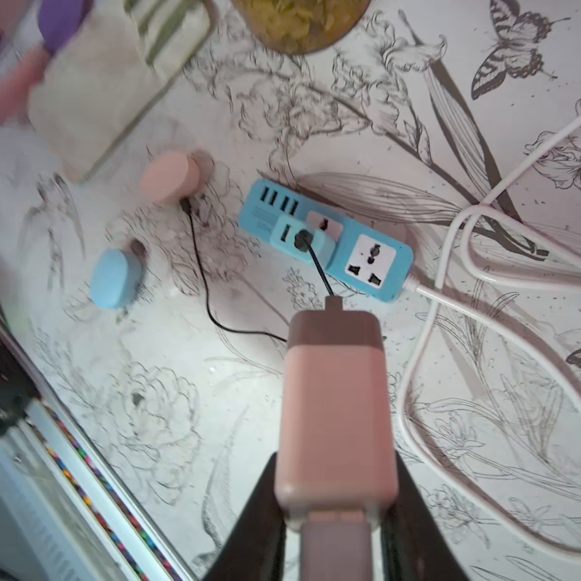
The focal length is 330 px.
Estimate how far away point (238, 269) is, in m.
0.332
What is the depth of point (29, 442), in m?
0.377
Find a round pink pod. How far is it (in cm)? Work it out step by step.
Location: (172, 174)
Opposite edges: (141, 193), (197, 164)
Apparent size = √((197 - 141)² + (193 - 164)²) = 63 px
Actual size ≈ 6.4 cm
Depth = focal length × actual size / apparent size = 330 × 6.4 / 63 = 33.5 cm
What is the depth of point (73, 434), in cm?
36.5
